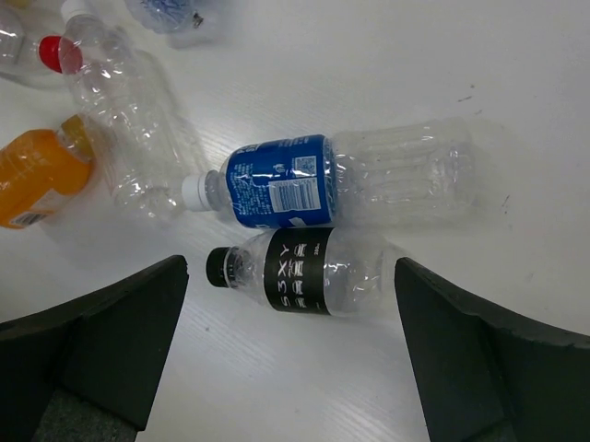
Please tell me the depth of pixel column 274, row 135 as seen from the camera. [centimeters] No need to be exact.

Maybe 31 centimeters.

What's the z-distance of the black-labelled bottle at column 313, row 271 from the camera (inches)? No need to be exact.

Roughly 9 inches.

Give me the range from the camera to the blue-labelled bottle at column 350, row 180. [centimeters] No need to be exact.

Roughly 29 centimeters.

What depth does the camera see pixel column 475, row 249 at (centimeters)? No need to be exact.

Approximately 27 centimeters.

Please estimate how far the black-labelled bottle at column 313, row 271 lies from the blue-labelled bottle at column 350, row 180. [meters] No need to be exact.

Roughly 0.10 meters.

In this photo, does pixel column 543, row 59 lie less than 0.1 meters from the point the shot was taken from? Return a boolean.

False

